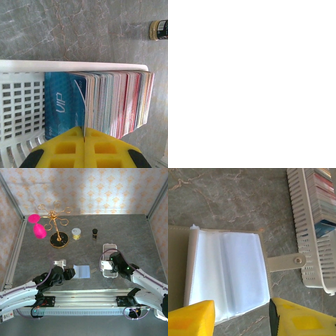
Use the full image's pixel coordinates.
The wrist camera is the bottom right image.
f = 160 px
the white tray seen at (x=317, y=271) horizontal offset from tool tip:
Right: 12 cm.
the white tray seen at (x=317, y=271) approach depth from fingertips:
15 cm.
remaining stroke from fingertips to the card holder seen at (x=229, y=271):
9 cm.
